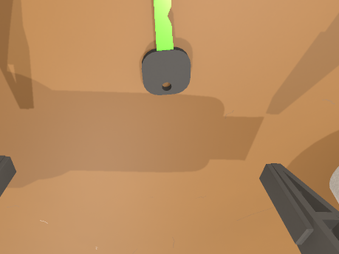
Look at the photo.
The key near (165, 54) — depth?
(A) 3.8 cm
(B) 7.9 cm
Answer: B
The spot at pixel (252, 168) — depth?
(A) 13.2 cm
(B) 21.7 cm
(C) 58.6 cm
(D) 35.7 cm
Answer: A
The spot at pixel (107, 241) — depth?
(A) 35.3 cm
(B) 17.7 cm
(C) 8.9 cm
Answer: B
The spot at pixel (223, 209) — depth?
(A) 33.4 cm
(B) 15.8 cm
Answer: B
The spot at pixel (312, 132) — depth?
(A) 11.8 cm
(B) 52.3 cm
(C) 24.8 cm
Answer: A
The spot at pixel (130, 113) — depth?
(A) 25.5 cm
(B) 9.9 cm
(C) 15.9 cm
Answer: B
